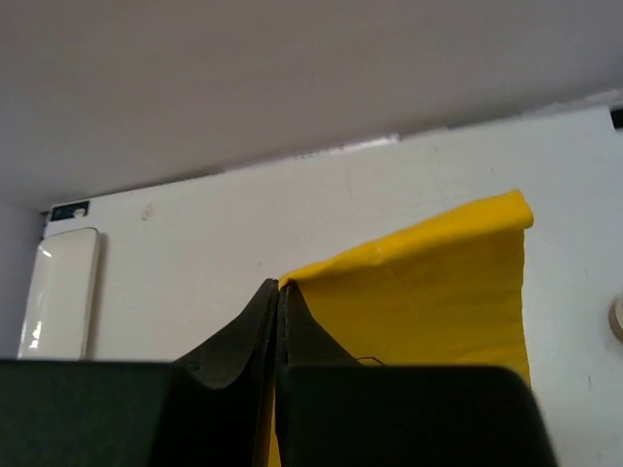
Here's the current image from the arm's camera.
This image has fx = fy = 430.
How far is the surface at (x=348, y=183) from the surface at (x=554, y=134)?
Answer:
Roughly 27.4 centimeters
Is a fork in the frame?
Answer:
No
Is a white rectangular plate visible?
Answer:
Yes
